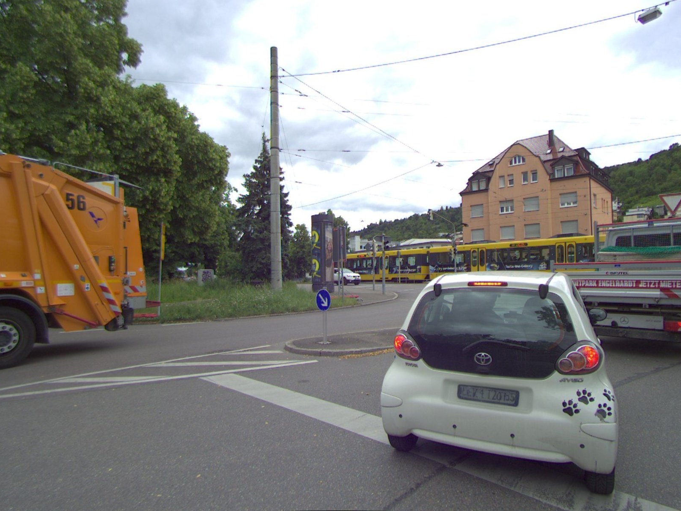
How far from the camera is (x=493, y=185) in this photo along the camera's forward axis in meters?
54.4

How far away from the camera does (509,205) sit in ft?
189

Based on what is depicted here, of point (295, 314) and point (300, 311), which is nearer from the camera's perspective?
point (295, 314)

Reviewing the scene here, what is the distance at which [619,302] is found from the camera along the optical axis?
716 cm

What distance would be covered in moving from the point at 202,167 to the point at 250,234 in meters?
13.6

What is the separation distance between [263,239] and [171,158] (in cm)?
1558

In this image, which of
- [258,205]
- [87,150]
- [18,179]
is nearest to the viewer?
[18,179]

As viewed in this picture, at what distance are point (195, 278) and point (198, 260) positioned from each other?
24.7ft

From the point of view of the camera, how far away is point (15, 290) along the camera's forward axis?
22.9 ft

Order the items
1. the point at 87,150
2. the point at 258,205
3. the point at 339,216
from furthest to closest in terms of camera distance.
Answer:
the point at 339,216, the point at 258,205, the point at 87,150

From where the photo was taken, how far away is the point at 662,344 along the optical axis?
760 cm

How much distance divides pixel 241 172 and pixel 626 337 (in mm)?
28635

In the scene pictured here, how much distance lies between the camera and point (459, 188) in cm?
5794

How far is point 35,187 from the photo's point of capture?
7251 millimetres

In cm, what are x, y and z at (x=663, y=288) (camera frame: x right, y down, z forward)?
(498, 50, 644)

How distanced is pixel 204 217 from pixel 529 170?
44831 mm

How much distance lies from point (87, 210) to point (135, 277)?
161 cm

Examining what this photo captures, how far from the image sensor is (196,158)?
1861 centimetres

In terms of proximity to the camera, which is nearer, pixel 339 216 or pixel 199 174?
pixel 199 174

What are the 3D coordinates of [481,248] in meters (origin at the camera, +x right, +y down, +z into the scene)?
(12.54, -0.58, 37.16)

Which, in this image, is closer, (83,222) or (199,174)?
(83,222)

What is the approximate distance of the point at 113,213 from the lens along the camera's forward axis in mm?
8523

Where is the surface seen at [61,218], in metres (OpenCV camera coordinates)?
(-5.03, -0.65, 7.57)
